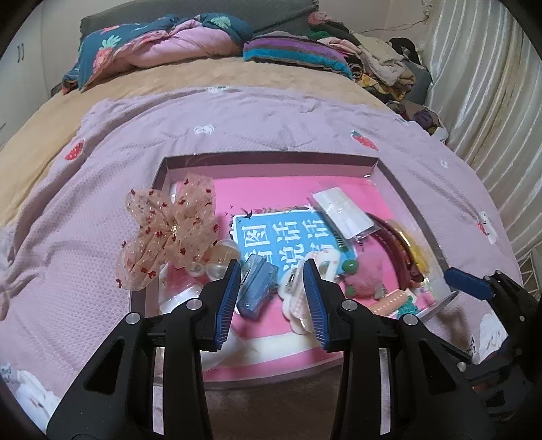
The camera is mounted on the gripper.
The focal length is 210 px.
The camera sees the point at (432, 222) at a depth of 258 millimeters.
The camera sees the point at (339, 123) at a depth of 416 millimeters.
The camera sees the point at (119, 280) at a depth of 107 millimeters.
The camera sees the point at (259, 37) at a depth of 818 millimeters.
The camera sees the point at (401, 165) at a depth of 347 millimeters.
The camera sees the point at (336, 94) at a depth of 615 millimeters.
